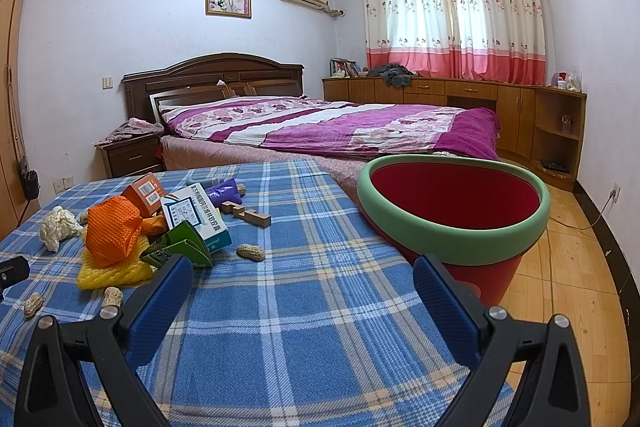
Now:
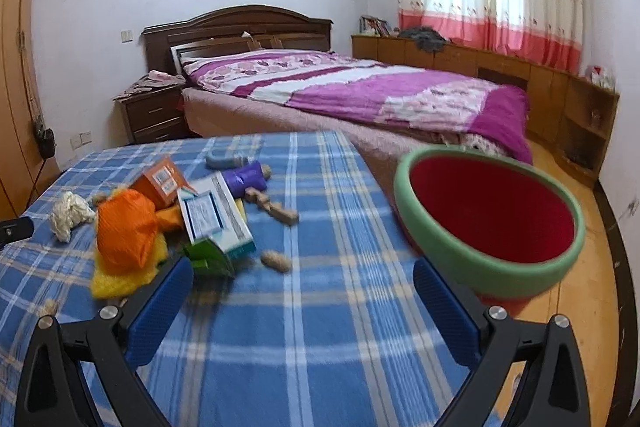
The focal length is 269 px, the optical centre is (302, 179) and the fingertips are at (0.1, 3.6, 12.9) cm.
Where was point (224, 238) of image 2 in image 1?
[202, 229]
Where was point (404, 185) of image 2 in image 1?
[366, 184]
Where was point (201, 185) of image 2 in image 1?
[182, 192]
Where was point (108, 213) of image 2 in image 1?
[97, 213]
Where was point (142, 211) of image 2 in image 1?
[129, 209]
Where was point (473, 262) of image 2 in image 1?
[434, 232]
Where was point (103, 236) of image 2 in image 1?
[92, 233]
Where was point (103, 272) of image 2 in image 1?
[89, 267]
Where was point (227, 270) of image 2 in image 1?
[205, 258]
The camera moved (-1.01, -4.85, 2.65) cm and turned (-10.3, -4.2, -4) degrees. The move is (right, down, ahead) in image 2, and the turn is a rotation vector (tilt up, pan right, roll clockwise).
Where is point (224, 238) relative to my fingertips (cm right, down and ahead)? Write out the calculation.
Match in image 1: (202, 229)
Lens distortion: small
With the camera's turn undone = (202, 229) rotated by (10.3, 4.2, 4) degrees = (224, 173)
Shift in y = 173 - 238 = -65 px
Pixels from centre = 173 - 179 = -6 px
Depth = (focal length × move down - pixels from centre × move ahead) / shift = (269 × (-4.85) - (-6) × 2.65) / (-65) = (-1304.65 - (-15.9)) / (-65) = -1288.75 / (-65) = 19.8 cm
Right of the camera ≈ -6.0 cm
Down from the camera ≈ 4.5 cm
Offset = (right, down, depth) - fingertips = (-6.0, 4.5, 19.8) - (0.1, 3.6, 12.9) = (-6.1, 0.9, 6.9) cm
Between the fingers? no
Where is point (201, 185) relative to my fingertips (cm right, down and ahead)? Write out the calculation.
Match in image 1: (182, 192)
Lens distortion: small
With the camera's turn undone = (182, 192) rotated by (10.3, 4.2, 4) degrees = (205, 136)
Shift in y = 136 - 185 = -49 px
Pixels from centre = 136 - 179 = -43 px
Depth = (focal length × move down - pixels from centre × move ahead) / shift = (269 × (-4.85) - (-43) × 2.65) / (-49) = (-1304.65 - (-113.95)) / (-49) = -1190.7 / (-49) = 24.3 cm
Right of the camera ≈ -9.6 cm
Down from the camera ≈ 0.5 cm
Offset = (right, down, depth) - fingertips = (-9.6, 0.5, 24.3) - (0.1, 3.6, 12.9) = (-9.7, -3.1, 11.4) cm
Between the fingers? no
